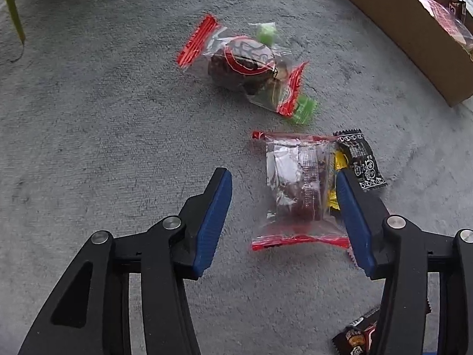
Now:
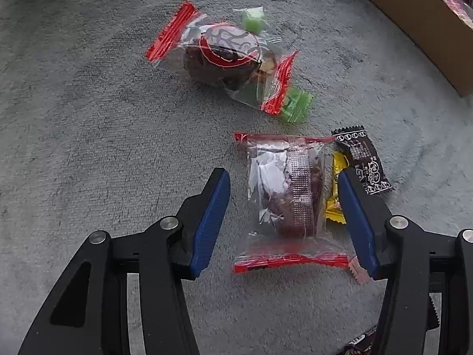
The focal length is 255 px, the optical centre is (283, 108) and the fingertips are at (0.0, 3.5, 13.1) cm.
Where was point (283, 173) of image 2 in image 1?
[296, 163]
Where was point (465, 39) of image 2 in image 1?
[455, 54]
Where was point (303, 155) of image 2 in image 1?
[312, 149]
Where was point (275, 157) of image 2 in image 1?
[289, 151]
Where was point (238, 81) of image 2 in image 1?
[255, 87]
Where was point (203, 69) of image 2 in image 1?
[226, 75]
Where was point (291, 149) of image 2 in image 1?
[302, 145]
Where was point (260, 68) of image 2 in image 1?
[276, 76]
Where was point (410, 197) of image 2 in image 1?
[402, 194]
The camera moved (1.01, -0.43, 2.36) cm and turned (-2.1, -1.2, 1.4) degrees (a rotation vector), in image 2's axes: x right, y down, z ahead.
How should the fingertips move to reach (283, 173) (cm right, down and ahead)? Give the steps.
Match in image 1: (296, 163)
Lens distortion: small
Without the rotation = (296, 163) rotated by (2.1, 1.2, -1.4) degrees = (302, 153)
Parallax in y = 153 - 173 = -20 px
Pixels from centre = 153 - 108 = 45 px
Depth = (focal length × move down - pixels from centre × move ahead) / parallax = (255 × (-0.43) - 45 × 2.36) / (-20) = (-109.65 - 106.2) / (-20) = -215.85 / (-20) = 10.8 cm
Right of the camera = (x - centre x) × depth / focal length = (283 - 283) × 10.8 / 255 = 0.0 cm
Down from the camera = (y - centre y) × depth / focal length = (173 - 108) × 10.8 / 255 = 2.8 cm
Offset = (right, down, depth) - fingertips = (0.0, 2.8, 10.8) - (0.0, 3.5, 13.1) = (0.0, -0.7, -2.3) cm
Would closing now pinch that exact spot? maybe
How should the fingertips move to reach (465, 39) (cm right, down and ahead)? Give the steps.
Match in image 1: (455, 54)
Lens distortion: too large to triangulate
Estimated depth ≈ 19.3 cm
Right of the camera ≈ 17.5 cm
Down from the camera ≈ -6.6 cm
Offset = (right, down, depth) - fingertips = (17.5, -6.6, 19.3) - (0.0, 3.5, 13.1) = (17.5, -10.1, 6.2) cm
Would closing now pinch that exact spot? no
